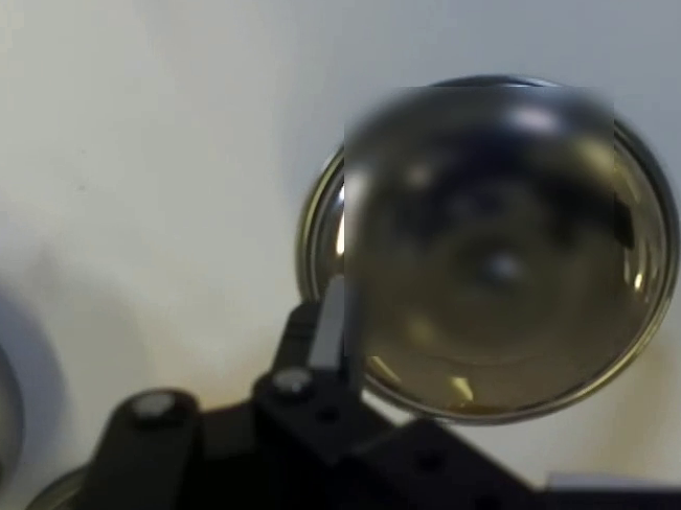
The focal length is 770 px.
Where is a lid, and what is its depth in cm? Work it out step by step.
Location: (506, 252)
Edges: (389, 106), (597, 387)
Apparent span = √((597 - 389)² + (387 - 106)²) = 350 px
Real span ≈ 8.6 cm
Distance from the camera = focal length × real span / apparent span = 770 × 8.6 / 350 = 18.9 cm
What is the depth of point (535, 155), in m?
0.171
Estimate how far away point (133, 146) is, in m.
0.180
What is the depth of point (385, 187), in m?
0.175
